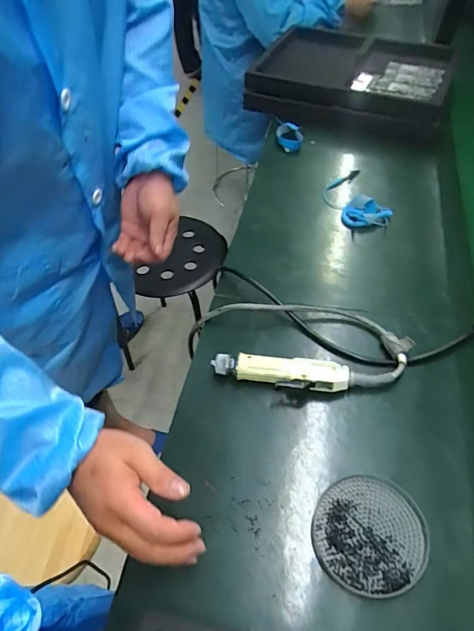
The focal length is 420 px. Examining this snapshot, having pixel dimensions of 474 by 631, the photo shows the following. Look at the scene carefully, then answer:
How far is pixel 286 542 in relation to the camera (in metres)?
0.441

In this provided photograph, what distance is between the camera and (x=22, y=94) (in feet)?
1.339

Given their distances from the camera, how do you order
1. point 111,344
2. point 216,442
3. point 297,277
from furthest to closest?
point 111,344 → point 297,277 → point 216,442

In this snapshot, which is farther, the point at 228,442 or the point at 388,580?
the point at 228,442

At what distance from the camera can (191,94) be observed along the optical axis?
2.532 metres

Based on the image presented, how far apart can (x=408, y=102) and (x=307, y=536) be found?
2.698 ft

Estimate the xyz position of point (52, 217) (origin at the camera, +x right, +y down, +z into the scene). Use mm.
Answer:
(-239, -127, 557)

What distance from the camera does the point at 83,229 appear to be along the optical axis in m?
0.615

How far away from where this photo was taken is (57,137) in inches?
19.02

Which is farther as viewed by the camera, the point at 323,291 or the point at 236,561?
the point at 323,291

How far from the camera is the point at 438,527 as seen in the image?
0.443 meters

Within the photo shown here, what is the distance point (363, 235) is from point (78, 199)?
45.8cm

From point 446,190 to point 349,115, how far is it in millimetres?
260

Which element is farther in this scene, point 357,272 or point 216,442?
point 357,272

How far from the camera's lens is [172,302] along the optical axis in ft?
5.268

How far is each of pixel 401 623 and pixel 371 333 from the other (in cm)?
33.2

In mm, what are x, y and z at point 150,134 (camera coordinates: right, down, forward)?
(-117, -244, 580)

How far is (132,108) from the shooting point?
566mm

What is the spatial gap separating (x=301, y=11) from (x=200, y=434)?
44.50 inches

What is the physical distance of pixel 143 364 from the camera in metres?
1.449

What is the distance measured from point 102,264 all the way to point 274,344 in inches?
12.69

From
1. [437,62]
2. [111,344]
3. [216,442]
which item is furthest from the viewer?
[437,62]

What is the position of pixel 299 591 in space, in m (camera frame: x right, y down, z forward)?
(0.062, 0.274, 0.412)
